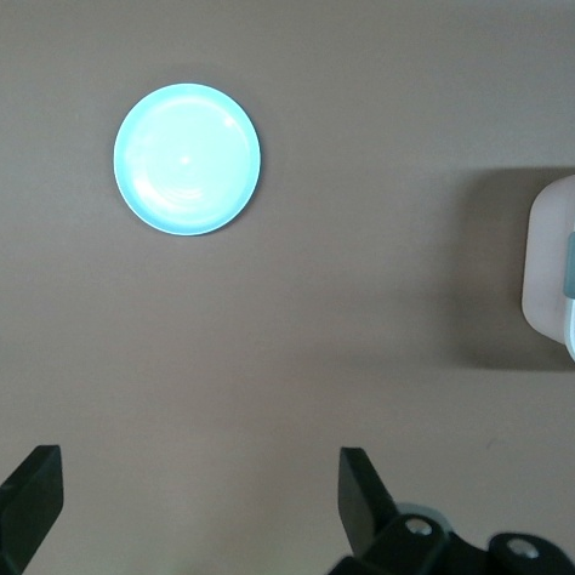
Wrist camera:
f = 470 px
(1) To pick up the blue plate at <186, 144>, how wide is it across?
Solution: 18.4 centimeters
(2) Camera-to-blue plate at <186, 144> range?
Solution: 59.3 centimeters
